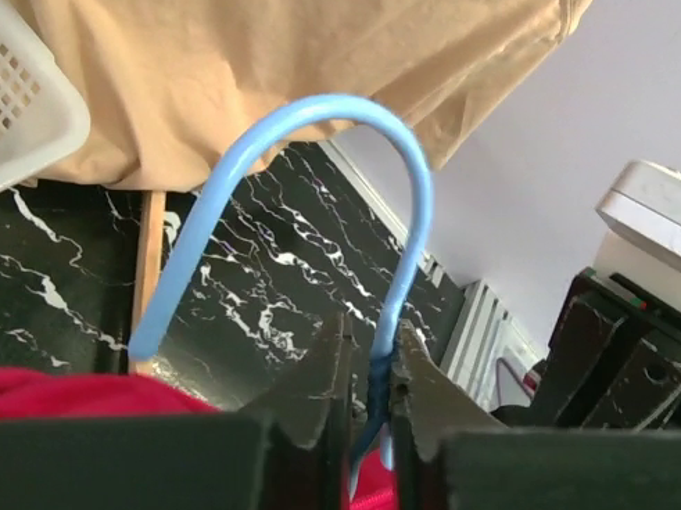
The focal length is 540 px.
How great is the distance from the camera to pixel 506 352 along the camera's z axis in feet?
2.766

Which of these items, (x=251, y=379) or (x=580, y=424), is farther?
(x=251, y=379)

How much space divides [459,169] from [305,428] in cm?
71.9

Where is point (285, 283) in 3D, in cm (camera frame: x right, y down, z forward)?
(-6.0, 3.1, 59.8)

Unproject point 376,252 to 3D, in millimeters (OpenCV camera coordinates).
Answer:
(49, -3, 723)

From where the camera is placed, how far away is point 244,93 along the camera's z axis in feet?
1.606

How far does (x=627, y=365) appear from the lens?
208 millimetres

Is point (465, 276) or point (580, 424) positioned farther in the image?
point (465, 276)

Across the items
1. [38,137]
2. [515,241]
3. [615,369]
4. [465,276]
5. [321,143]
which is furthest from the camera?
[465,276]

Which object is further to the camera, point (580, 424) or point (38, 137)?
point (38, 137)

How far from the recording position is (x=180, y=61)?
455 mm

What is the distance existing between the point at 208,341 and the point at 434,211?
43.1 centimetres

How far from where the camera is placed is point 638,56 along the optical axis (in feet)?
1.904

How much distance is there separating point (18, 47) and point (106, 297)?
19.6cm

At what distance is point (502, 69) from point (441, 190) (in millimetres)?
344

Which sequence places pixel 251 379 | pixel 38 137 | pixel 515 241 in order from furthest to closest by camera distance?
pixel 515 241
pixel 251 379
pixel 38 137

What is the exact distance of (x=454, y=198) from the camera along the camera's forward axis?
791mm

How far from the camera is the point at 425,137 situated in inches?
20.36

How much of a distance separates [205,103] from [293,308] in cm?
23.0

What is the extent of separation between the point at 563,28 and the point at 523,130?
0.276 m

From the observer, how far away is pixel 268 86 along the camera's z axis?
480mm

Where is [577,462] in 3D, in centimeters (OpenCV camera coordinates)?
(1.5, 1.3, 3.2)

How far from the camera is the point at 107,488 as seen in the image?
0.032 metres
